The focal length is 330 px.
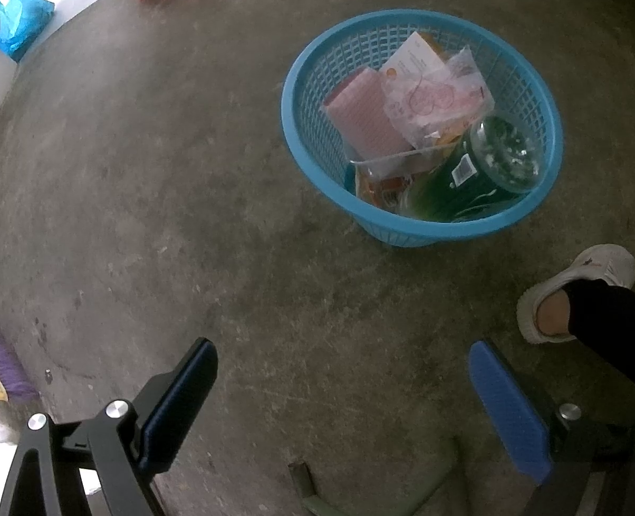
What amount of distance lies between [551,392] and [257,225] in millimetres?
510

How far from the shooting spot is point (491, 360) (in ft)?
0.296

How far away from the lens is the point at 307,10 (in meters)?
0.561

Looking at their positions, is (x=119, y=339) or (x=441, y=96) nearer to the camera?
(x=441, y=96)

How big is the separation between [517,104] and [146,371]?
2.060ft

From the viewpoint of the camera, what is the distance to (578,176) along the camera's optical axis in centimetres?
41.1

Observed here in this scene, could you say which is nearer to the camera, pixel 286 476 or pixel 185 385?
pixel 185 385

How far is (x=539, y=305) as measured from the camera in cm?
35.7

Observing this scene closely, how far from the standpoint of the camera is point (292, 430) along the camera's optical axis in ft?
1.356

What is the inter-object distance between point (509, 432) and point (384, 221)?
17.2cm

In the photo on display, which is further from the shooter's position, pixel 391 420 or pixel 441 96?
pixel 391 420

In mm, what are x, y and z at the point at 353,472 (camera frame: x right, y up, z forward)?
(46, -303, 389)

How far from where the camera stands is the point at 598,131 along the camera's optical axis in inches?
16.35

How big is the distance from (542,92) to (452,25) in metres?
0.119

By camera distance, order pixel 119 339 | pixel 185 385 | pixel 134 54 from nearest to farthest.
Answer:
pixel 185 385
pixel 119 339
pixel 134 54

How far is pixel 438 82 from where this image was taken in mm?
249

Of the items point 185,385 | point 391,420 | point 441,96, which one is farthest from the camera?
point 391,420

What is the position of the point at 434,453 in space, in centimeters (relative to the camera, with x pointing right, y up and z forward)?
(15.8, -27.3, 37.6)

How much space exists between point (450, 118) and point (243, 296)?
351 millimetres

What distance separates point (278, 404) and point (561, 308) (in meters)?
0.398

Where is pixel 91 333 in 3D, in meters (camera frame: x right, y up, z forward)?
(-0.425, -0.139, 0.494)

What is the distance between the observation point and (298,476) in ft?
1.263

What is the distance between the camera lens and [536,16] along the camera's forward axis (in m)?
0.482
